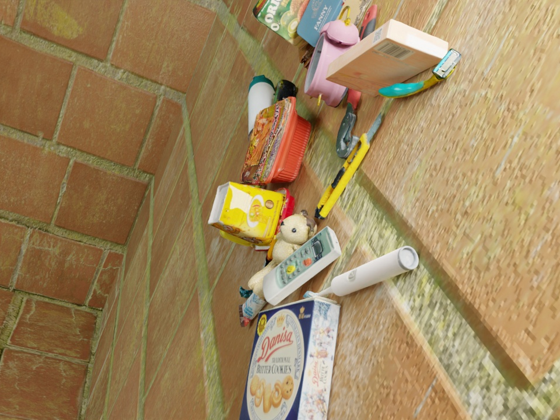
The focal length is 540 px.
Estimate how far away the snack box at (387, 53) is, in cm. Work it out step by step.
Opposite edges: (326, 78), (448, 43)
Actual size parallel to the image plane ≈ 16.6 cm
Size in the image = √((448 - 326)² + (78 - 43)²) = 127 px
Depth = focal length × actual size / size in the image = 540 × 16.6 / 127 = 70.6 cm
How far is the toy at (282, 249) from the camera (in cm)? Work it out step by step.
Opposite edges: (308, 215), (250, 288)
Actual size parallel to the image plane ≈ 14.8 cm
Size in the image = √((308 - 250)² + (288 - 215)²) = 93 px
Depth = focal length × actual size / size in the image = 540 × 14.8 / 93 = 85.9 cm
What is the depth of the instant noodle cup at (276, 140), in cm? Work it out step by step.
Opposite edges: (287, 97), (268, 184)
Actual size parallel to the image plane ≈ 16.8 cm
Size in the image = √((287 - 268)² + (184 - 97)²) = 89 px
Depth = focal length × actual size / size in the image = 540 × 16.8 / 89 = 101.9 cm
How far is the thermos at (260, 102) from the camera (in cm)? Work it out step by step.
Opposite edges: (262, 75), (248, 136)
Actual size parallel to the image plane ≈ 14.2 cm
Size in the image = √((262 - 248)² + (136 - 75)²) = 63 px
Depth = focal length × actual size / size in the image = 540 × 14.2 / 63 = 121.7 cm
